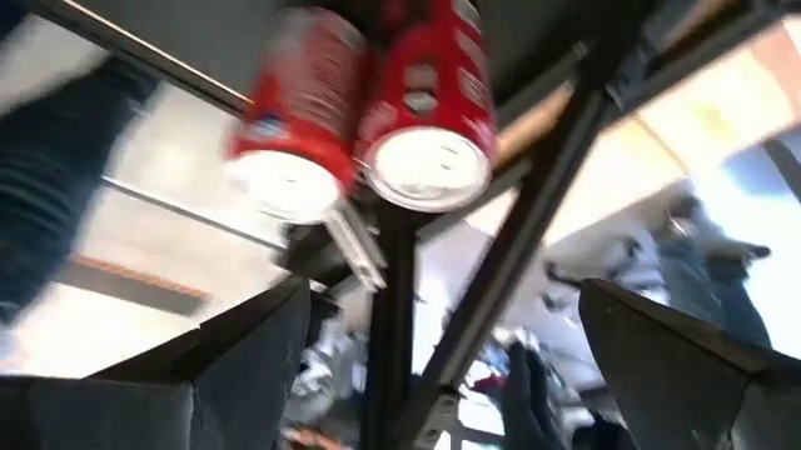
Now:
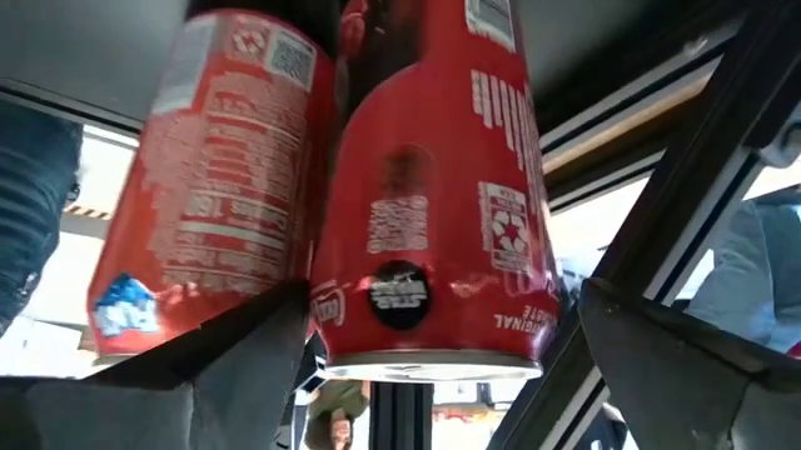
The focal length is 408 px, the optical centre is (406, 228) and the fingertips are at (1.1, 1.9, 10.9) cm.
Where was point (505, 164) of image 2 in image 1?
[471, 66]
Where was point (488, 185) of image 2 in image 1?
[464, 69]
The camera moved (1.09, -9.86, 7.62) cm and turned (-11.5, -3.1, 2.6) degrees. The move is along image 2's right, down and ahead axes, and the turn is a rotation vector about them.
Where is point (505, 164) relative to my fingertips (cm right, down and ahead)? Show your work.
Same point in image 1: (471, 66)
Lens distortion: small
Without the rotation = (471, 66) rotated by (11.5, 3.1, -2.6) degrees = (492, -45)
Shift in y = -45 - 164 = -209 px
Pixels from centre = -45 - 228 = -273 px
Depth = (focal length * move down - pixels from centre * move ahead) / shift = (408 * (-9.86) - (-273) * 7.62) / (-209) = (-4022.88 - (-2080.26)) / (-209) = -1942.62 / (-209) = 9.3 cm
Right of the camera = (x - centre x) * depth / focal length = (505 - 406) * 9.3 / 408 = 2.3 cm
Down from the camera = (y - centre y) * depth / focal length = (164 - 228) * 9.3 / 408 = -1.5 cm
Offset = (right, down, depth) - fingertips = (2.3, -1.5, 9.3) - (1.1, 1.9, 10.9) = (1.2, -3.4, -1.6) cm
Between the fingers? no
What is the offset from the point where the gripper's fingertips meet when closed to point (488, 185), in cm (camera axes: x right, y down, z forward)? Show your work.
Same point in image 1: (464, 69)
Lens distortion: small
Without the rotation = (464, 69) rotated by (11.5, 3.1, -2.6) degrees = (484, -40)
Shift in y = -40 - 185 = -225 px
Pixels from centre = -40 - 228 = -268 px
Depth = (focal length * move down - pixels from centre * move ahead) / shift = (408 * (-9.86) - (-268) * 7.62) / (-225) = (-4022.88 - (-2042.16)) / (-225) = -1980.72 / (-225) = 8.8 cm
Right of the camera = (x - centre x) * depth / focal length = (488 - 406) * 8.8 / 408 = 1.8 cm
Down from the camera = (y - centre y) * depth / focal length = (185 - 228) * 8.8 / 408 = -0.9 cm
Offset = (right, down, depth) - fingertips = (1.8, -0.9, 8.8) - (1.1, 1.9, 10.9) = (0.7, -2.8, -2.1) cm
Between the fingers? no
